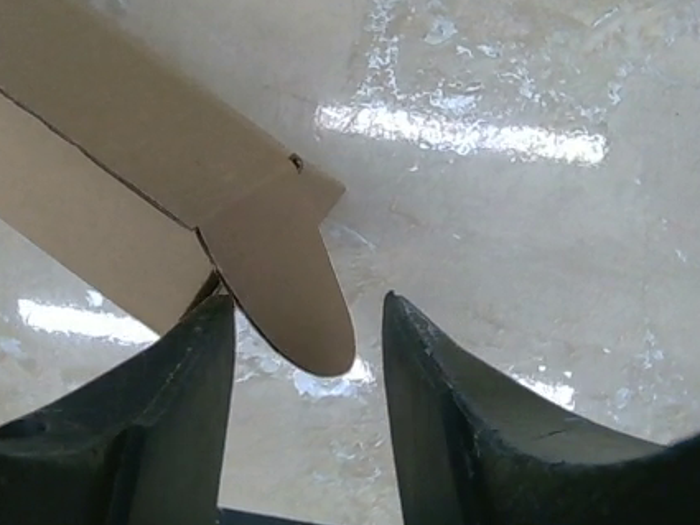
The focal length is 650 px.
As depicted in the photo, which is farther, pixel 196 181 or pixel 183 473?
pixel 196 181

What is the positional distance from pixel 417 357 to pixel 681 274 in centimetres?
28.8

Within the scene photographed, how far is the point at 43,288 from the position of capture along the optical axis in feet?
1.188

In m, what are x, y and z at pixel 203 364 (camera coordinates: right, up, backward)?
(-0.024, -0.016, -0.104)

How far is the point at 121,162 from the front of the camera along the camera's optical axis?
0.517ft

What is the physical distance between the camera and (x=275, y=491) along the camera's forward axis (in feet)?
1.197

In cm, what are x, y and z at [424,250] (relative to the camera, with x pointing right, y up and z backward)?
(3.9, 0.6, -35.0)

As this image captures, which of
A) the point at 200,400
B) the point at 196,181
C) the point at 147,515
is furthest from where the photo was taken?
the point at 196,181

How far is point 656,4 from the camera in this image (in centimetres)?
33.4

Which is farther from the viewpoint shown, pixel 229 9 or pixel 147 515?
pixel 229 9

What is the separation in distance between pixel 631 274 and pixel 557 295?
0.039 meters

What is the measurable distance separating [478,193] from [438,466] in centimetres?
27.6

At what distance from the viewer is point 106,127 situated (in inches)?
6.34

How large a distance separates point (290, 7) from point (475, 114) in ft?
0.376

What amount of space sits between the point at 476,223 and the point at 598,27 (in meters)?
0.119

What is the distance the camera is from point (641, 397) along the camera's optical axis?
0.351 meters

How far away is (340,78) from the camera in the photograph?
0.345 metres

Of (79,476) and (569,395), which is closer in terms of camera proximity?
(79,476)

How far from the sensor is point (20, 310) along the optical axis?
364 millimetres

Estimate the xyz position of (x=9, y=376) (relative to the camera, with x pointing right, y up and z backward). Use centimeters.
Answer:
(-19.9, -6.6, -36.7)

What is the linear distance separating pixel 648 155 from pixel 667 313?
83 millimetres

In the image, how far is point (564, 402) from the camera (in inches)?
13.90

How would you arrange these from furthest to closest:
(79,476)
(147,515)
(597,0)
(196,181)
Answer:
(597,0)
(196,181)
(147,515)
(79,476)
